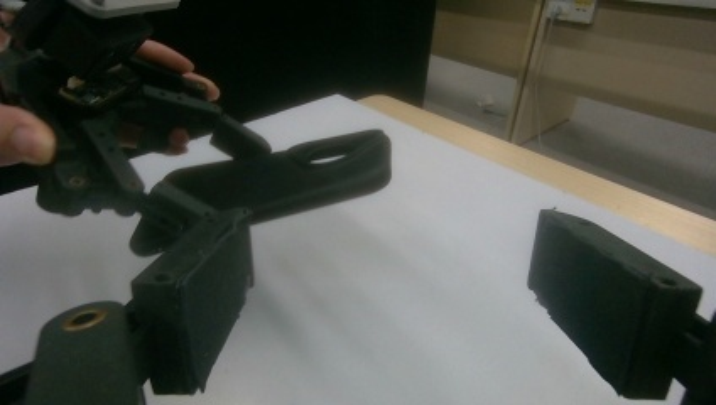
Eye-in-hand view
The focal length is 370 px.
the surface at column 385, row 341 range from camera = 9.9 inches
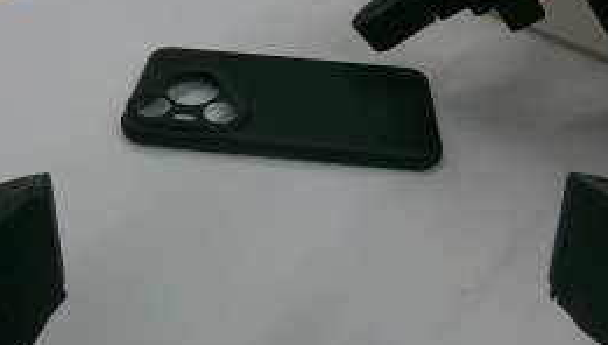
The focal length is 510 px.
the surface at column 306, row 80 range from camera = 11.5 inches
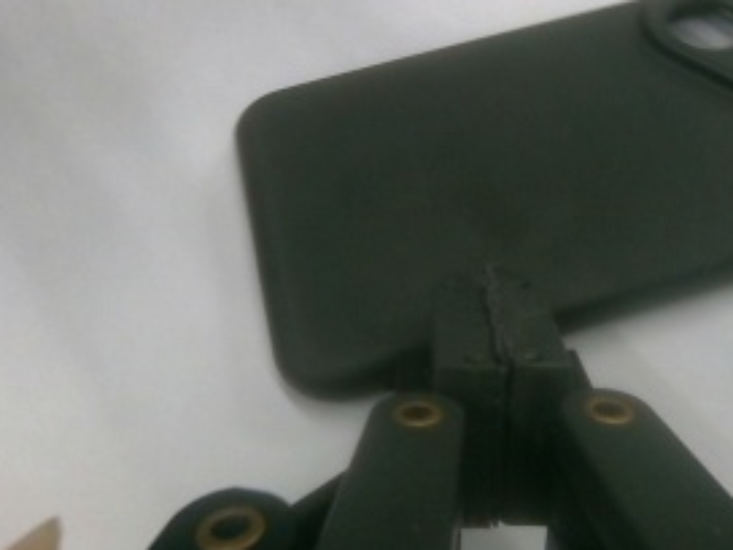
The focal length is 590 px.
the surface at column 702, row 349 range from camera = 4.4 inches
